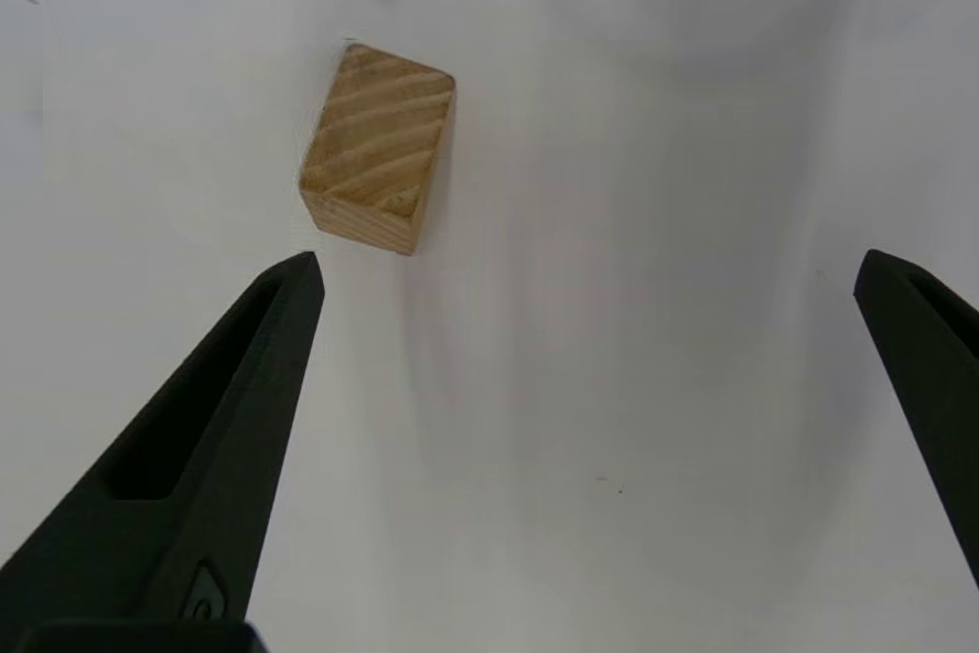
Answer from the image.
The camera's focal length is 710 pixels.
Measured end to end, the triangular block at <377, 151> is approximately 4.5 centimeters.
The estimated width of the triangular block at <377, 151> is 2.7 centimeters.
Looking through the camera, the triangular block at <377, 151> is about 15.5 centimeters away.
